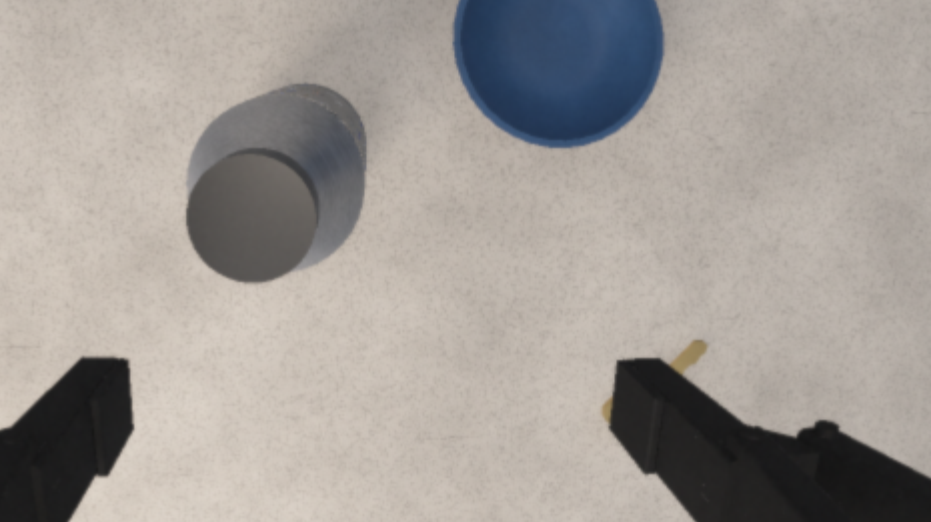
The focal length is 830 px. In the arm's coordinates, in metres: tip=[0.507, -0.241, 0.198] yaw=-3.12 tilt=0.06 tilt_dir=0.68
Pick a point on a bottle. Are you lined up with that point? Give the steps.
Bottle: at (269, 191)
Going straight down, the gripper lands at: (373, 221)
Offset right in the picture ≈ -0.024 m
Offset up in the picture ≈ 0.039 m
Picture right, in the arm's axes = (cos(yaw), sin(yaw)) = (cos(-3.12), sin(-3.12)) = (-1.000, -0.022)
Picture up, in the arm's axes = (-sin(yaw), cos(yaw)) = (0.022, -1.000)
Move = offset right * picture right + offset up * picture up = -0.024 * (-1.000, -0.022) + 0.039 * (0.022, -1.000) = (0.025, -0.038) m
New position = tip + move = (0.507, -0.241) + (0.025, -0.038) = (0.532, -0.279) m
Length of the move = sqrt(0.025^2 + (-0.038)^2) = 0.045 m
Lined up (within 0.02 m)? 0.045 >= 0.02, so no
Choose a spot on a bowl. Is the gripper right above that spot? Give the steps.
Bowl: at (557, 39)
Going straight down, the gripper lands at: (373, 221)
Offset right in the picture ≈ 0.075 m
Offset up in the picture ≈ 0.078 m
Picture right, in the arm's axes = (cos(yaw), sin(yaw)) = (cos(-3.12), sin(-3.12)) = (-1.000, -0.022)
Picture up, in the arm's axes = (-sin(yaw), cos(yaw)) = (0.022, -1.000)
Move = offset right * picture right + offset up * picture up = 0.075 * (-1.000, -0.022) + 0.078 * (0.022, -1.000) = (-0.073, -0.080) m
New position = tip + move = (0.507, -0.241) + (-0.073, -0.080) = (0.434, -0.321) m
Length of the move = sqrt((-0.073)^2 + (-0.080)^2) = 0.108 m
Lined up (within 0.02 m)? 0.108 >= 0.02, so no
